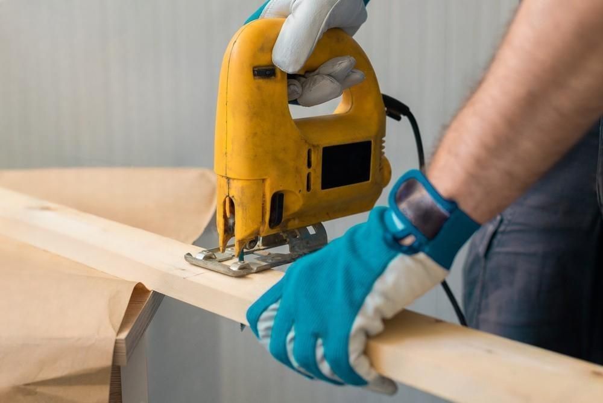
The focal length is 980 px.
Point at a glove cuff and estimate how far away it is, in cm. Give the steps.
Pixel: (426, 220)
Endpoints: (394, 186), (457, 250)
Span in pixels = √((457 - 394)² + (250 - 186)²) = 90 px
True span ≈ 6.7 cm
Distance from the camera = focal length · true span / span in pixels = 980 · 6.7 / 90 = 73.0 cm
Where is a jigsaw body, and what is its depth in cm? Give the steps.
Pixel: (288, 152)
Endpoints: (265, 266), (330, 29)
Span in pixels = √((330 - 265)² + (266 - 29)²) = 246 px
True span ≈ 23.4 cm
Distance from the camera = focal length · true span / span in pixels = 980 · 23.4 / 246 = 93.2 cm
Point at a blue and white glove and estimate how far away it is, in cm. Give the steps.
Pixel: (361, 286)
Endpoints: (280, 360), (450, 201)
Span in pixels = √((450 - 280)² + (360 - 201)²) = 233 px
True span ≈ 17.2 cm
Distance from the camera = focal length · true span / span in pixels = 980 · 17.2 / 233 = 72.3 cm
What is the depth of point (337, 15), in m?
0.929
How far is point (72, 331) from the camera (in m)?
0.826
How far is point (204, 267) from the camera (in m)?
0.933
